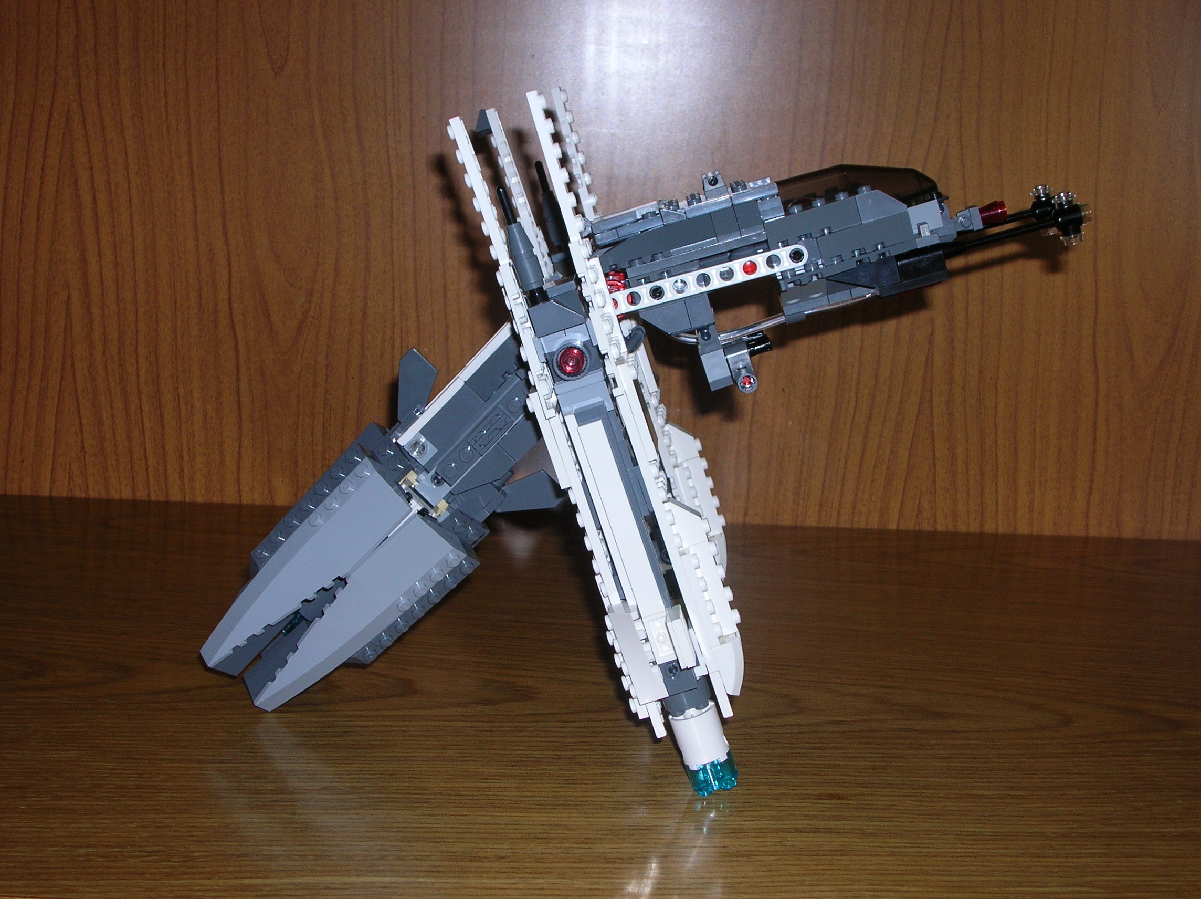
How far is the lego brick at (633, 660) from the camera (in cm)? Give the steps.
Endpoints: (617, 605), (653, 701)
True size ~ 3.3 cm
Apparent size = sqrt((653 - 617)**2 + (701 - 605)**2) = 103 px
Focal length ~ 1870 px
Depth = focal length * true size / apparent size = 1870 * 3.3 / 103 = 59.9 cm
